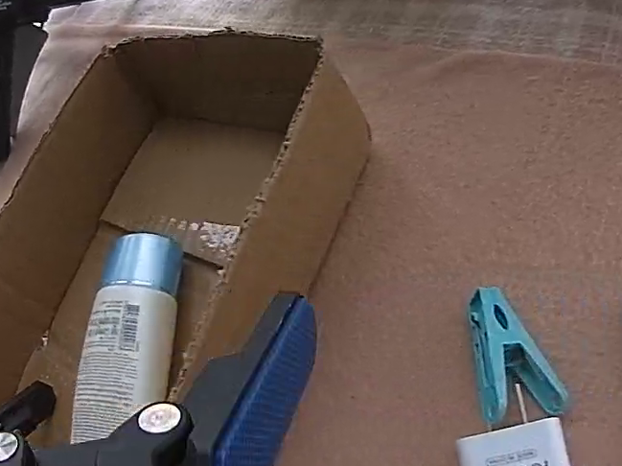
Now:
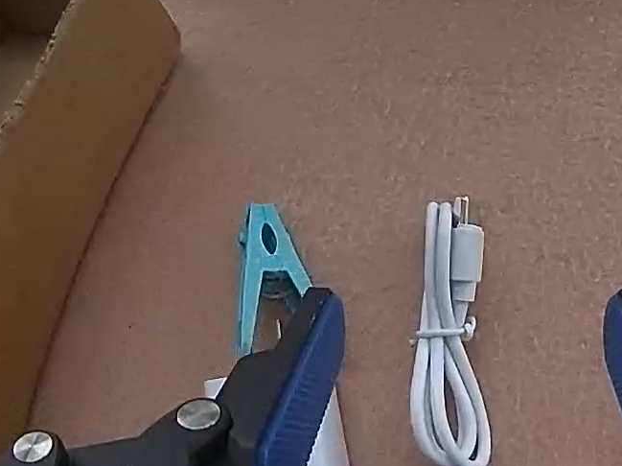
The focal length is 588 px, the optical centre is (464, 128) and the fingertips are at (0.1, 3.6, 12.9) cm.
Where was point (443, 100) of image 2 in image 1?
out of view
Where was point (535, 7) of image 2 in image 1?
out of view
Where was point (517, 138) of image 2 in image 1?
out of view
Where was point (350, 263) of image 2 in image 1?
[566, 335]
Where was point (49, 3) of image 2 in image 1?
[226, 94]
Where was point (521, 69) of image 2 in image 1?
out of view
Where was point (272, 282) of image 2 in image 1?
[508, 353]
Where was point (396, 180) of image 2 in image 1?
[598, 264]
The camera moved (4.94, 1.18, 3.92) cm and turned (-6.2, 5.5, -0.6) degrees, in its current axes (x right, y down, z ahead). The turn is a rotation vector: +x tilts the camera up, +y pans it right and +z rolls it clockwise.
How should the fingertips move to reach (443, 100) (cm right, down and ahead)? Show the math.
Same point in image 1: out of view, so can't triangulate
Estimated depth ≈ 19.1 cm
Right of the camera = (x − centre x) × depth / focal length = (443 − 464) × 19.1 / 588 = -0.7 cm
Down from the camera = (y − centre y) × depth / focal length = (100 − 128) × 19.1 / 588 = -0.9 cm
Offset = (right, down, depth) − fingertips = (-0.7, -0.9, 19.1) − (0.1, 3.6, 12.9) = (-0.8, -4.5, 6.2) cm
Between the fingers? no
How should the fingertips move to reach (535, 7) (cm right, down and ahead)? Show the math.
Same point in image 1: out of view, so can't triangulate
Estimated depth ≈ 20.3 cm
Right of the camera = (x − centre x) × depth / focal length = (535 − 464) × 20.3 / 588 = 2.5 cm
Down from the camera = (y − centre y) × depth / focal length = (7 − 128) × 20.3 / 588 = -4.2 cm
Offset = (right, down, depth) − fingertips = (2.5, -4.2, 20.3) − (0.1, 3.6, 12.9) = (2.4, -7.8, 7.4) cm
Between the fingers? no
